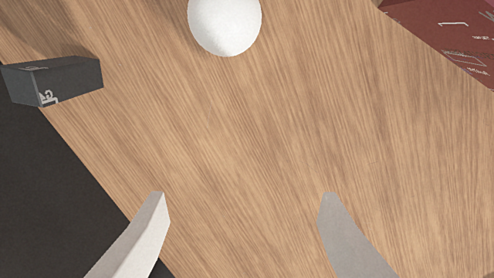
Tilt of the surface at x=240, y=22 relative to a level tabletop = 36°
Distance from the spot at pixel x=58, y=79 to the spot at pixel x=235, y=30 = 11.1 centimeters
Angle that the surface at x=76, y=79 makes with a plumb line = 0°
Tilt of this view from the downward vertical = 27°
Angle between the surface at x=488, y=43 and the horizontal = 90°
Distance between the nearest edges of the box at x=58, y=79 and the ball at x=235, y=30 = 8.2 centimeters
